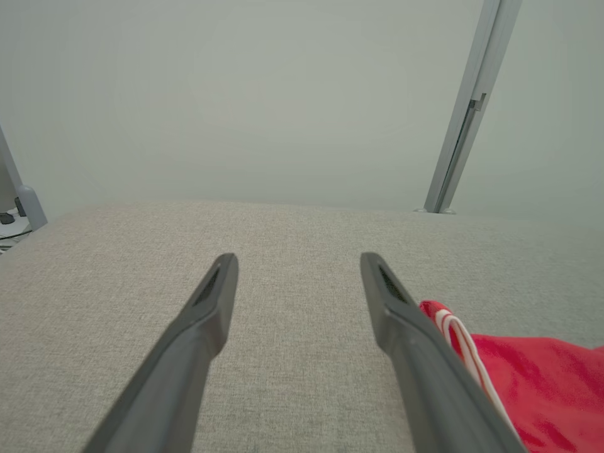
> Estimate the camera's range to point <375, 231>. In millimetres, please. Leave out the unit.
372
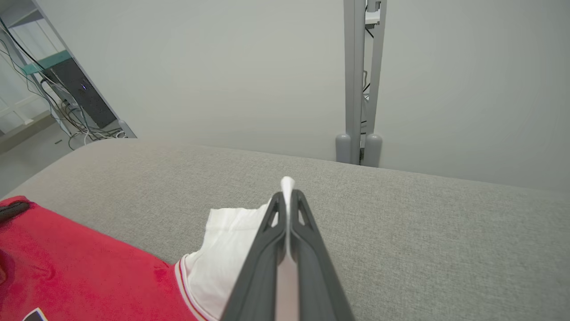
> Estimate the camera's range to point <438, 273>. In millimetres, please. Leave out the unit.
178
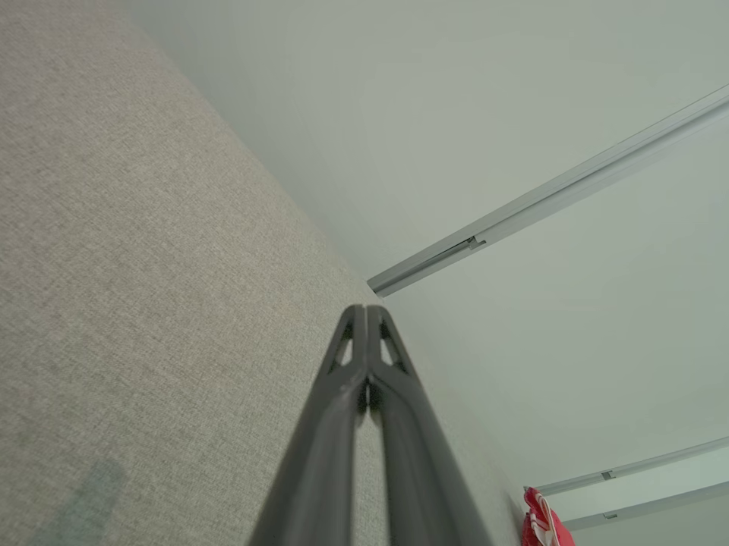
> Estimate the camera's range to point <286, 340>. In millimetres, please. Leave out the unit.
279
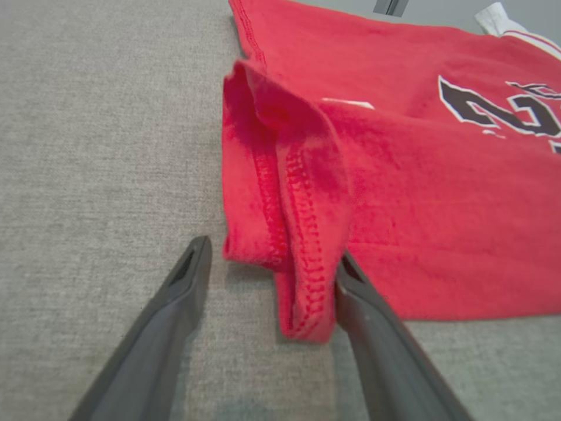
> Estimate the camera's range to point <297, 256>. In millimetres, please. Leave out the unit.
85
